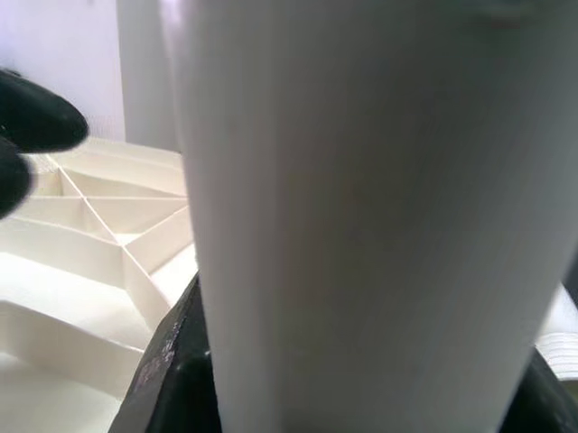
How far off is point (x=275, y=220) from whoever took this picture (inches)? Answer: It's 1.9 inches away.
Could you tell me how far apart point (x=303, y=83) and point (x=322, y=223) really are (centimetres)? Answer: Approximately 1.7 centimetres.
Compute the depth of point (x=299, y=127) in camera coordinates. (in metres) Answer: I'd estimate 0.044 metres.
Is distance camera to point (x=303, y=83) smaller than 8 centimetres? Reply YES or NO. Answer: YES
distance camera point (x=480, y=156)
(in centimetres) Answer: Point (x=480, y=156) sits about 4.4 centimetres away.
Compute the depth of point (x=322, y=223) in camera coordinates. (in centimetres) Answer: Maybe 4.7 centimetres.
